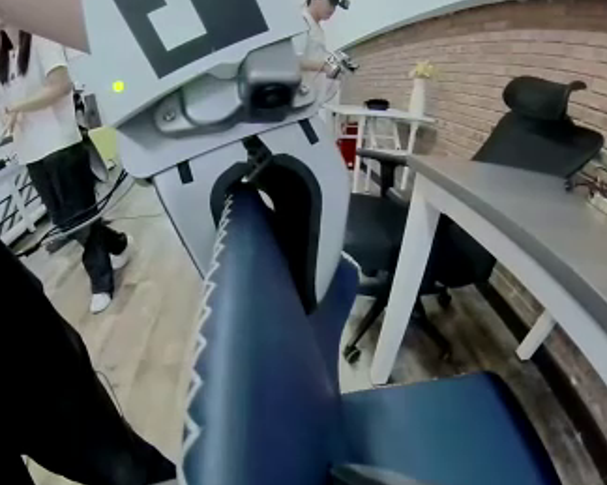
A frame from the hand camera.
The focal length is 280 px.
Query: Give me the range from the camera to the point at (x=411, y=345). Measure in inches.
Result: 40.6 in or so.
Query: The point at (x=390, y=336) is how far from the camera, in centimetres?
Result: Estimated at 77.7 cm.
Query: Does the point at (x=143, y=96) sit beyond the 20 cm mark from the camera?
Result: Nope.
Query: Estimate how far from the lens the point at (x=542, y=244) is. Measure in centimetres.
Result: Approximately 26.3 cm.
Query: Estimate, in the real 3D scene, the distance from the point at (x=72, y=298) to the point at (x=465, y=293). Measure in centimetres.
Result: They're about 218.5 cm apart.
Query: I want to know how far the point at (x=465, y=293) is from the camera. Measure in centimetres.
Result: Close to 136.1 cm.
